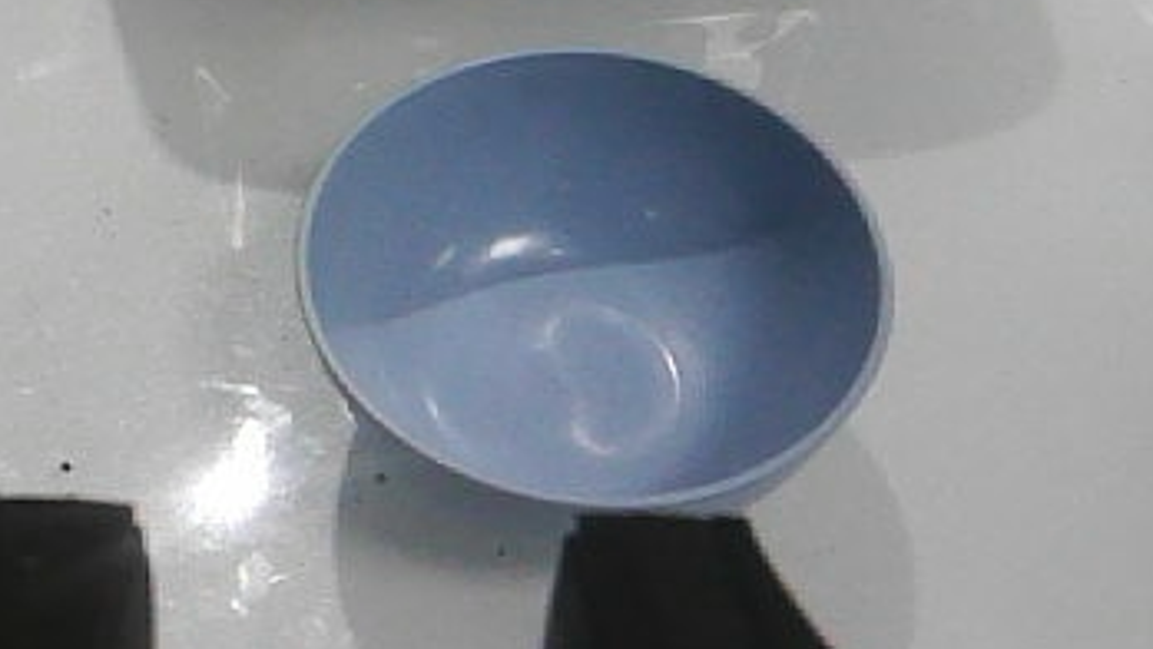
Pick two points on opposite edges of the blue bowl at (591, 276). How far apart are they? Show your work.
Actual size ≈ 13.2 cm
Edges: (302, 272), (885, 289)
Size in the image = √((885 - 302)² + (289 - 272)²) = 583 px
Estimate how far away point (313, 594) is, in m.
0.38
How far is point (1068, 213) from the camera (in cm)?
45.1
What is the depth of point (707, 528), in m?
0.11
